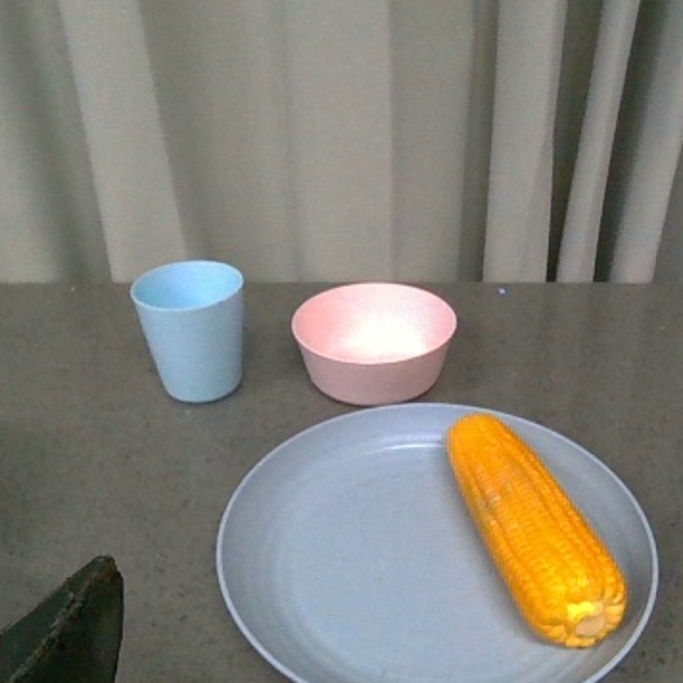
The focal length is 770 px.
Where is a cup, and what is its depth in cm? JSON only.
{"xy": [208, 327], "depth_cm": 50.9}
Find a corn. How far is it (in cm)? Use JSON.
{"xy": [566, 584], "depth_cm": 34.3}
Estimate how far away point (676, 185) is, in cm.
67.2
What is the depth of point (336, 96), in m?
0.61
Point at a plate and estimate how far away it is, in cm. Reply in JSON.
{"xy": [361, 584], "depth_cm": 39.8}
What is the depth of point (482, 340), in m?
0.62
